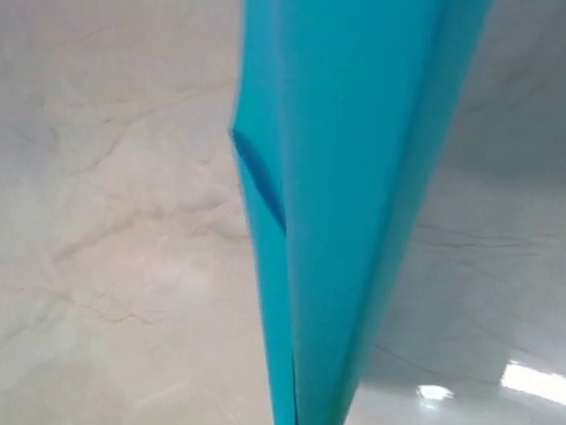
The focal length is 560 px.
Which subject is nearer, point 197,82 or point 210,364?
point 197,82

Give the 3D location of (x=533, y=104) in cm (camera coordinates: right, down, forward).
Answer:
(6.1, -2.6, 13.7)

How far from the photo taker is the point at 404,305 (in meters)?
0.17

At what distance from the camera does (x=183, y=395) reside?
8.95 inches

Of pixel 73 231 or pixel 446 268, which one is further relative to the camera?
pixel 73 231

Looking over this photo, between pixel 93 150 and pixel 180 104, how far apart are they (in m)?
0.05

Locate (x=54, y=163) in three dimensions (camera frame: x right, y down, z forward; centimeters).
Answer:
(-9.7, -2.0, 24.1)

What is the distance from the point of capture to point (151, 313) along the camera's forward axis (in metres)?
0.23

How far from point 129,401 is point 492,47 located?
206 millimetres

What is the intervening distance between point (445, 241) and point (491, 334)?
0.095 feet

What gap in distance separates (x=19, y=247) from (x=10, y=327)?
0.163 feet

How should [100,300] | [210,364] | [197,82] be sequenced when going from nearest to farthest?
[197,82] → [210,364] → [100,300]

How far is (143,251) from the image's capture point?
0.22 metres

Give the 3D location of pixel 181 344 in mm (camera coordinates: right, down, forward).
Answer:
(-40, 53, 222)

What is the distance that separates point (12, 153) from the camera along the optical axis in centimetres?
25.7

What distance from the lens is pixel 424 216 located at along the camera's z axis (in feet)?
0.52

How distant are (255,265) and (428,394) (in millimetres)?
67

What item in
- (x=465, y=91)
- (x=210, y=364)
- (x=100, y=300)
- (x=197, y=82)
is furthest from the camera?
(x=100, y=300)

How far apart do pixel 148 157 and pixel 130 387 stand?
106mm

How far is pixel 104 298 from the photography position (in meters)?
0.24

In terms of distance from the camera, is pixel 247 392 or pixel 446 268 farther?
pixel 247 392

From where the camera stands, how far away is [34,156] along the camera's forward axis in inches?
9.79

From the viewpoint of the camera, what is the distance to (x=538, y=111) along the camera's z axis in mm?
137
